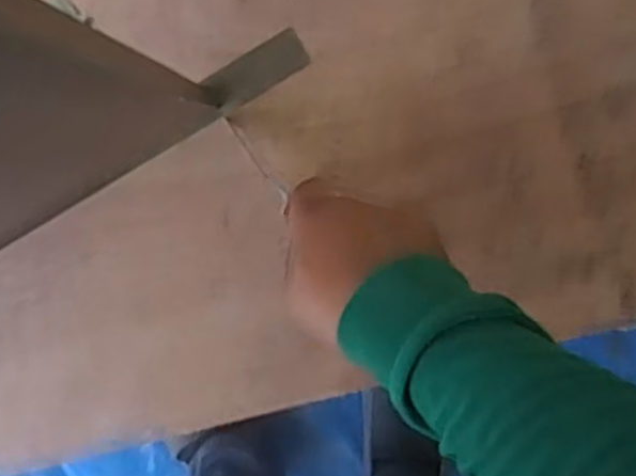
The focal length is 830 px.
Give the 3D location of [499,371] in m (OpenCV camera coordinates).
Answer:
(0.083, 0.061, 0.375)

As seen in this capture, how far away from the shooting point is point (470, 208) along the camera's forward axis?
567 millimetres

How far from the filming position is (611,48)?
0.555 m

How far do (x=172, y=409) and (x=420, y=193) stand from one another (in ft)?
0.740

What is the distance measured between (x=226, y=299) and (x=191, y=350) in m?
0.042

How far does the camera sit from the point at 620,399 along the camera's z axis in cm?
33.9

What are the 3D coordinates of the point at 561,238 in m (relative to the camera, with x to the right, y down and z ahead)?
(0.167, 0.001, 0.555)

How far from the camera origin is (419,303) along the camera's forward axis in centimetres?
40.7

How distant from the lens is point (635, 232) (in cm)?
56.1

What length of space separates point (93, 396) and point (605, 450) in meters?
0.364

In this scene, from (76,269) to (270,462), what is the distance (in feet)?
2.067

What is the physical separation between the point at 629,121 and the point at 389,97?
169mm

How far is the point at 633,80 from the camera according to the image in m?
0.556

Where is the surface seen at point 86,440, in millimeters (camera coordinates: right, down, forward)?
(-155, 136, 588)

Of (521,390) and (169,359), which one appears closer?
(521,390)

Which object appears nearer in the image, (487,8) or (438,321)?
(438,321)

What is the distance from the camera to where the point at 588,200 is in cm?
56.2

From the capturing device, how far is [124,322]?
57.7 cm

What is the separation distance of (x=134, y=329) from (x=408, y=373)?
245 millimetres

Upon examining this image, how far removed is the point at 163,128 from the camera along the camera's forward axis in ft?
1.873
